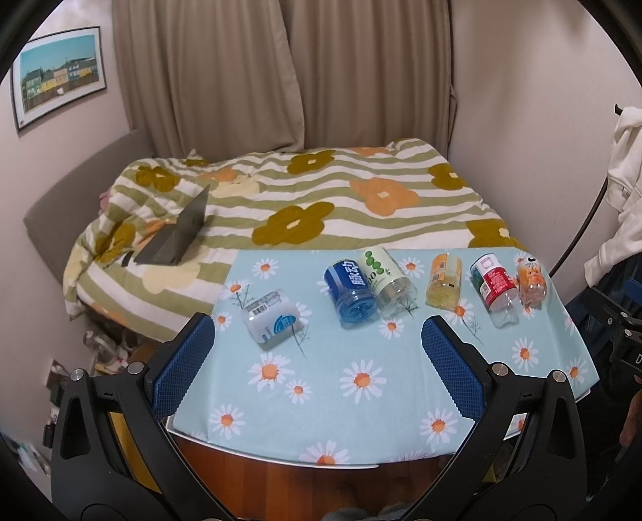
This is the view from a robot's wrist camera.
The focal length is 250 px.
Taking depth into account, the spot at pixel (327, 178) and the spot at pixel (282, 196) are 22 cm apart.
Measured from the camera, the farther of the spot at pixel (464, 256) and the spot at pixel (443, 55) is the spot at pixel (443, 55).
The picture puts the spot at pixel (332, 37) at a depth of 104 cm.
The camera is separated from the spot at pixel (417, 377) by 29 cm.
From the lens, the spot at pixel (282, 196) is about 106 cm away.
Between the spot at pixel (417, 377) and the spot at pixel (464, 256), the distance is 29 cm.
The spot at pixel (327, 178) appears at a camera distance of 107 cm.
